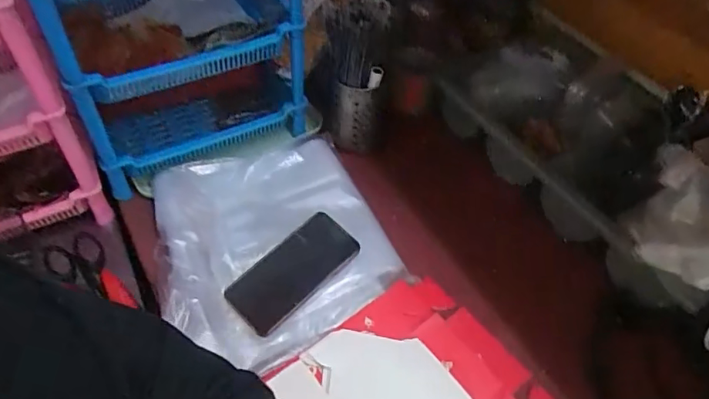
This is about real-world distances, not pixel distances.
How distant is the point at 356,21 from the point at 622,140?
427mm

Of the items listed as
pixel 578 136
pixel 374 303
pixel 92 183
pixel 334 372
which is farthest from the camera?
pixel 578 136

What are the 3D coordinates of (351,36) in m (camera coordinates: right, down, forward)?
(-0.005, -0.233, 0.751)

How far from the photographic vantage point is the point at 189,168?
2.444ft

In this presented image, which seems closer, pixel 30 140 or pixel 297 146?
pixel 30 140

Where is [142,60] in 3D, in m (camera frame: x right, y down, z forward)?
(-0.285, -0.187, 0.706)

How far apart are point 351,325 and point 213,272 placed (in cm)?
18.5

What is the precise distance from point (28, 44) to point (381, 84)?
0.432m

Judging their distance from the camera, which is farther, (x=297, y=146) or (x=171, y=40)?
(x=297, y=146)

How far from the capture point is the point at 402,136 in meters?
0.824

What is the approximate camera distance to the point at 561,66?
841 mm

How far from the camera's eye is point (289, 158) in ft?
2.606

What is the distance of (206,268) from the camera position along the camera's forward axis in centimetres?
66.1

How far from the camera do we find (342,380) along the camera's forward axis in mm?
581

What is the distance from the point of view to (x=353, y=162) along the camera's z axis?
2.818ft

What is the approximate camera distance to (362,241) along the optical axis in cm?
68.1

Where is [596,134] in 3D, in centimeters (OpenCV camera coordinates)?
(36.7, -9.8, 79.5)

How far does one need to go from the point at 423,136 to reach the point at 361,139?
0.099 metres

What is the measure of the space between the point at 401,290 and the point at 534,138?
34.0cm

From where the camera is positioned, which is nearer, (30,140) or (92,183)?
(30,140)

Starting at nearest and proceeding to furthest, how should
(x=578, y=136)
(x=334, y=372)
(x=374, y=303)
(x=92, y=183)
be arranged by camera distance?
1. (x=334, y=372)
2. (x=374, y=303)
3. (x=92, y=183)
4. (x=578, y=136)

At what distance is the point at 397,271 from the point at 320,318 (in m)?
0.119

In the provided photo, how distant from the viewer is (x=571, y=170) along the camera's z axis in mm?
795
